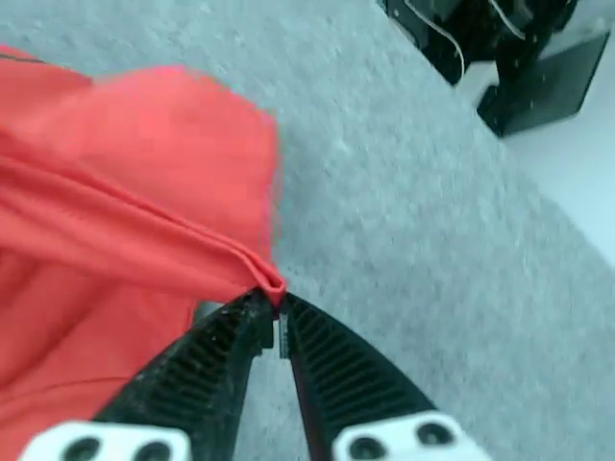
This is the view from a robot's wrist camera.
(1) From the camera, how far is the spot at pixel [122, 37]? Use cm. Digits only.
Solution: 25.0
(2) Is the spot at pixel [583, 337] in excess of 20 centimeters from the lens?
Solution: Yes
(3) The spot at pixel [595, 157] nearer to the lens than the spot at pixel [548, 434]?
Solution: No
